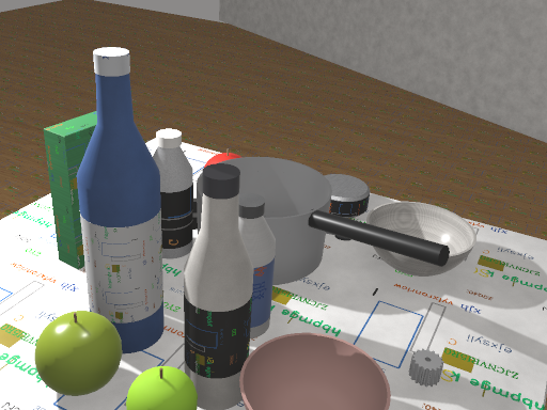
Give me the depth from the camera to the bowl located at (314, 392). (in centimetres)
59.2 centimetres
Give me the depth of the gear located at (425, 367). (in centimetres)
60.7 centimetres
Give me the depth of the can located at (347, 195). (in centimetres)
88.8 centimetres
